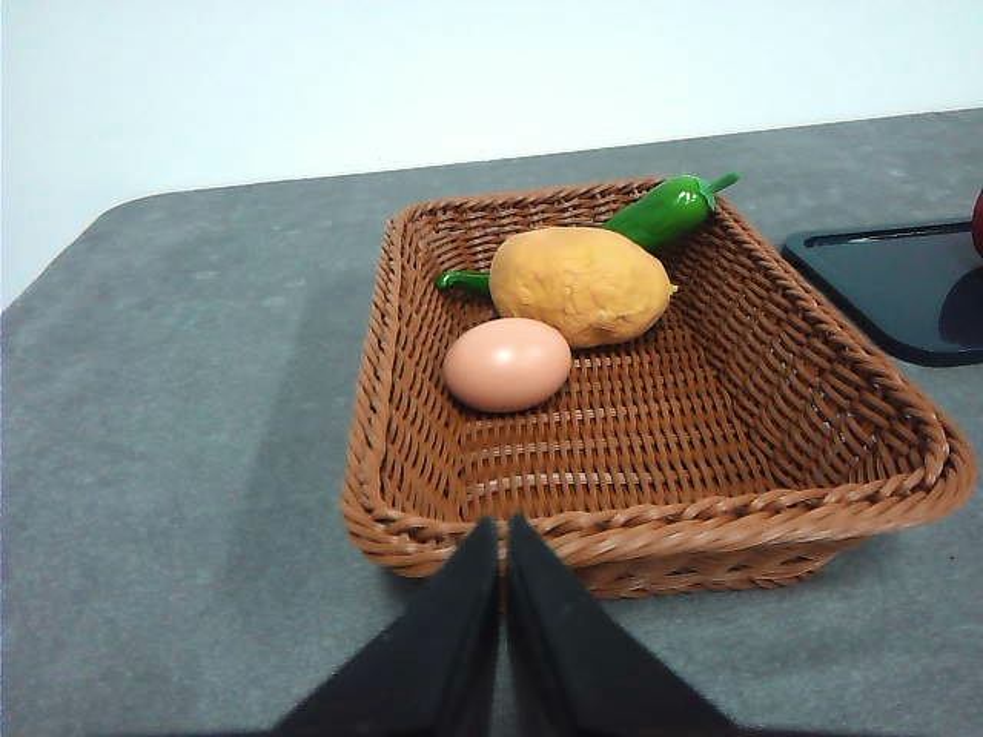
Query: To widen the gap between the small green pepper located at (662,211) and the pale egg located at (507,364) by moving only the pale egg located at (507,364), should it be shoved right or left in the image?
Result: left
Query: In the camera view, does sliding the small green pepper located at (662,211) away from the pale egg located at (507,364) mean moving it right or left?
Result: right
